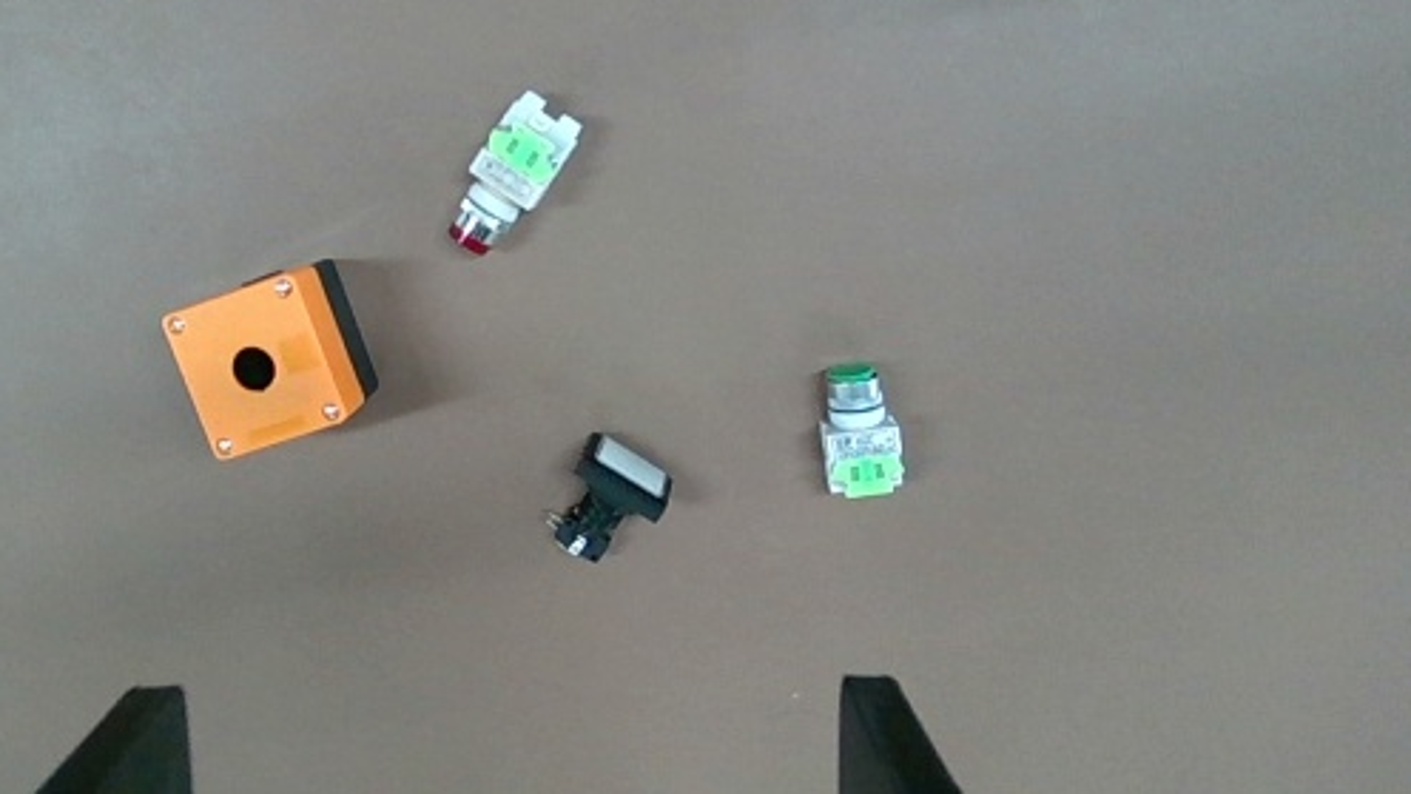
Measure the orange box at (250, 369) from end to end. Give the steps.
Physical span ≈ 8.7 cm
Edges: (190, 392), (358, 329)
Span in pixels = √((358 - 190)² + (392 - 329)²) = 179 px
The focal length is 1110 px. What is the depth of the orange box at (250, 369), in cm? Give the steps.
Depth = focal length · physical span / span in pixels = 1110 · 8.7 / 179 = 53.9 cm
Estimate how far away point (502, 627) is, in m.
0.610
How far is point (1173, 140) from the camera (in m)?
0.543
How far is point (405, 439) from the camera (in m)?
0.597
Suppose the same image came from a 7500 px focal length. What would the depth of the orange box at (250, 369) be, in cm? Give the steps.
Depth = focal length · physical span / span in pixels = 7500 · 8.7 / 179 = 364.5 cm
